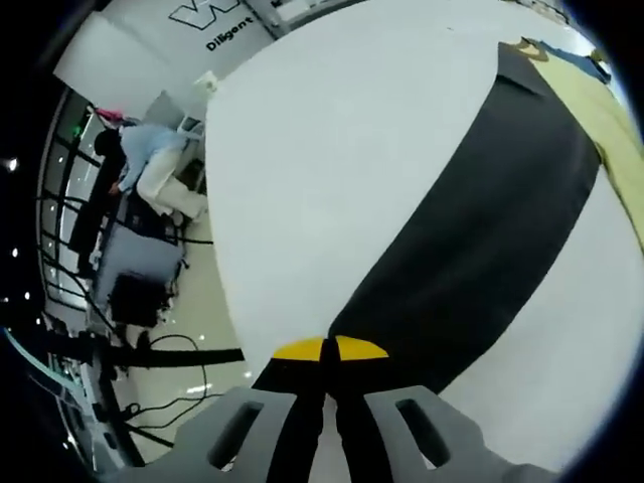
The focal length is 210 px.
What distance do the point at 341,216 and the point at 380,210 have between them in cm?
3.0

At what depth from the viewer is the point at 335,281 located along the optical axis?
0.145 metres

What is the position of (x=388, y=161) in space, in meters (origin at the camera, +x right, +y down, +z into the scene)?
(0.049, -0.063, 0.155)

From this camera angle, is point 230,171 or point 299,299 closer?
point 299,299

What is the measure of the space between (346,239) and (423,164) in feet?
0.269

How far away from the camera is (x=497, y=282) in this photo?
9.5 centimetres

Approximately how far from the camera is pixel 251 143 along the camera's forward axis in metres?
0.251

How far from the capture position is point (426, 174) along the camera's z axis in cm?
13.9

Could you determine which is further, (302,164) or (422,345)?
(302,164)

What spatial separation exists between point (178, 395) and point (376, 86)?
227.8 centimetres

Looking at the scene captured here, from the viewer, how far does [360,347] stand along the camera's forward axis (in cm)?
9.4

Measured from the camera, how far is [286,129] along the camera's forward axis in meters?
0.227

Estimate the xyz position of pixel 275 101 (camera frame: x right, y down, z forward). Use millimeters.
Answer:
(-78, -214, 269)

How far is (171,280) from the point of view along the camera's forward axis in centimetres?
160.0

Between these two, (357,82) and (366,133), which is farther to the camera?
(357,82)

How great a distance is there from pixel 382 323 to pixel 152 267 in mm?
2035

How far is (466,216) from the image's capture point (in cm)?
11.6

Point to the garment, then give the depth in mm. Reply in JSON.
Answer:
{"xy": [483, 242], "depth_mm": 107}
